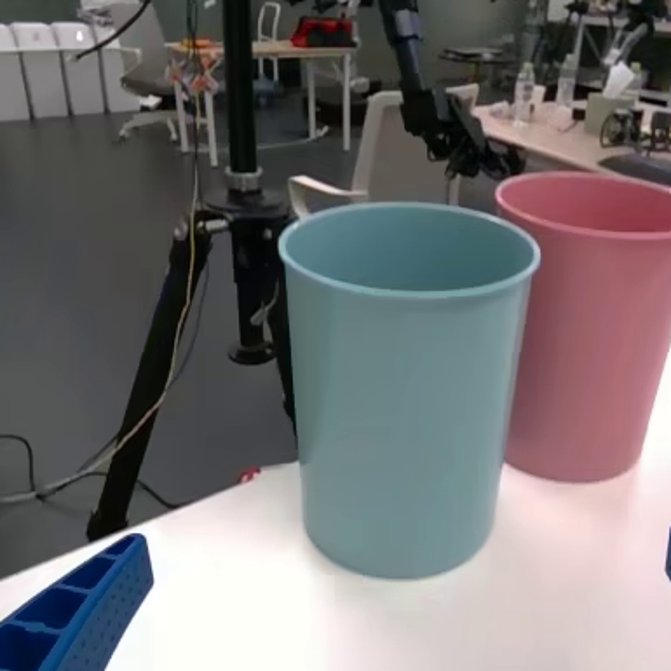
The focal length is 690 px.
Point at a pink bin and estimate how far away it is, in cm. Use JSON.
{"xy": [610, 284], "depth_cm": 48.3}
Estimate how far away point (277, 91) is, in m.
6.516
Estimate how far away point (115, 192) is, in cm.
402.7
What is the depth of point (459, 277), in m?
0.505
